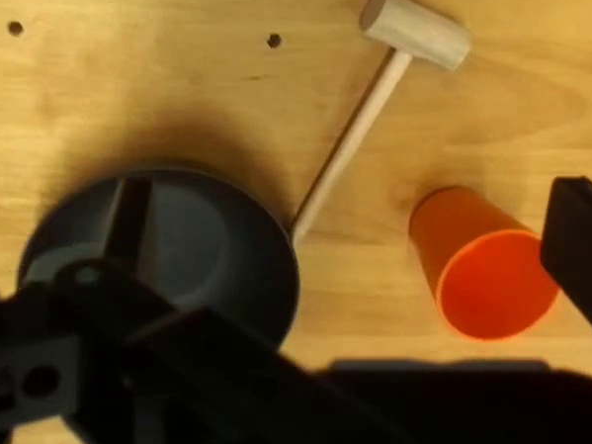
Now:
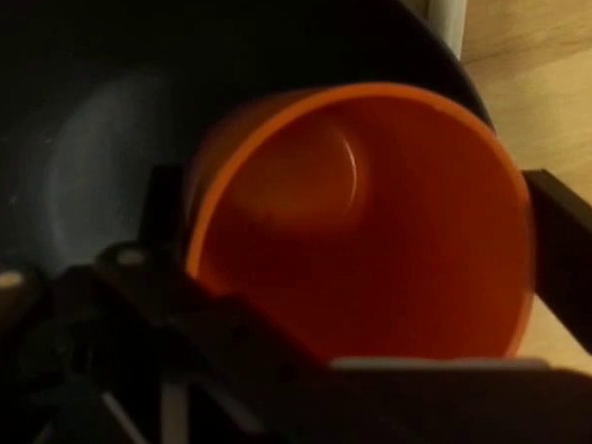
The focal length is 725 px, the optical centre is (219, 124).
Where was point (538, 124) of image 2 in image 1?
[331, 268]
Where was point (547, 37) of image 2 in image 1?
[350, 234]
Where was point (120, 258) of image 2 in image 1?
on the gripper
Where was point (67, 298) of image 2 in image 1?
on the gripper
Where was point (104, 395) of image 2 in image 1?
on the gripper
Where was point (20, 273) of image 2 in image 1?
on the gripper
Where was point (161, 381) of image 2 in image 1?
on the gripper
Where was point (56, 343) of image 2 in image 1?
on the gripper
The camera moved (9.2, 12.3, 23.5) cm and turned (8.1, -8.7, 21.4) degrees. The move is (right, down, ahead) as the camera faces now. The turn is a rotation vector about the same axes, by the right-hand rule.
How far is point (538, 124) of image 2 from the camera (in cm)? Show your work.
In image 1: (331, 268)
Lens distortion: small
Without the rotation = (331, 268) rotated by (-8.1, 8.7, -21.4) degrees = (520, 307)
Disparity in y = 307 − 124 = 183 px
Pixels from centre = 307 − 124 = 183 px
Depth = (focal length × move down − pixels from centre × move ahead) ÷ disparity = (725 × 12.3 − 183 × 23.5) ÷ 183 = (8917.5 − 4300.5) ÷ 183 = 4617 ÷ 183 = 25.2 cm
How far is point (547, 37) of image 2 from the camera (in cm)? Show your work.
In image 1: (350, 234)
Lens distortion: small
Without the rotation = (350, 234) rotated by (-8.1, 8.7, -21.4) degrees = (525, 265)
Disparity in y = 265 − 37 = 228 px
Pixels from centre = 265 − 124 = 141 px
Depth = (focal length × move down − pixels from centre × move ahead) ÷ disparity = (725 × 12.3 − 141 × 23.5) ÷ 228 = (8917.5 − 3313.5) ÷ 228 = 5604 ÷ 228 = 24.6 cm
